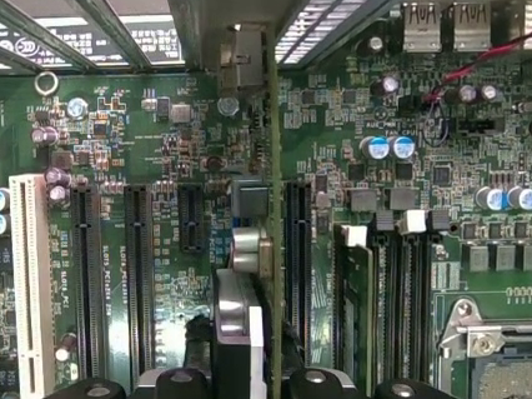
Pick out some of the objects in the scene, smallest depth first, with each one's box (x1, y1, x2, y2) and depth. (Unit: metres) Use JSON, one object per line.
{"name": "silver cylindrical capacitor", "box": [360, 136, 390, 160], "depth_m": 0.184}
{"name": "silver cylindrical capacitor", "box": [475, 186, 505, 211], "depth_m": 0.185}
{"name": "silver cylindrical capacitor", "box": [31, 126, 60, 146], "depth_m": 0.186}
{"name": "black PCIe slot", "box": [283, 183, 312, 363], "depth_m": 0.187}
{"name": "black PCIe slot", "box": [177, 184, 205, 254], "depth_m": 0.189}
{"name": "black PCIe slot", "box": [124, 185, 155, 386], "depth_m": 0.191}
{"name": "black PCIe slot", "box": [70, 185, 107, 378], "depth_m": 0.194}

